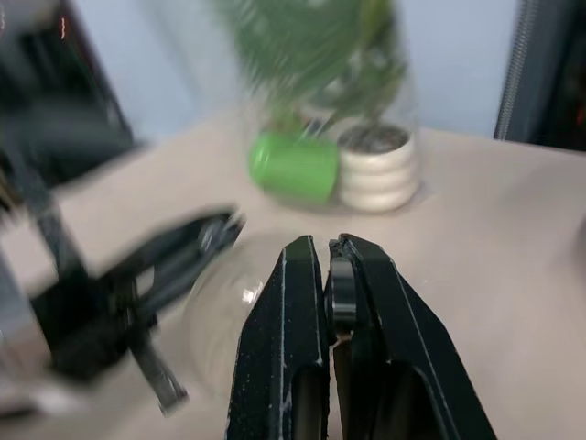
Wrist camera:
Prompt: If you stretched a string from the spot at pixel column 300, row 129 straight to the ribbed white container located at column 378, row 170, how long would it be in cm?
Response: ~8.7 centimetres

Prompt: is the spot at pixel column 426, row 309 behind the ribbed white container located at column 378, row 170 depth-wise
Response: no

Prompt: How far is the spot at pixel column 300, row 129 from me, looking through this camera in cm?
Response: ~34.2 centimetres

Prompt: From this vantage point, how far off is the spot at pixel column 332, row 175 in cm?
Response: ~35.9 centimetres

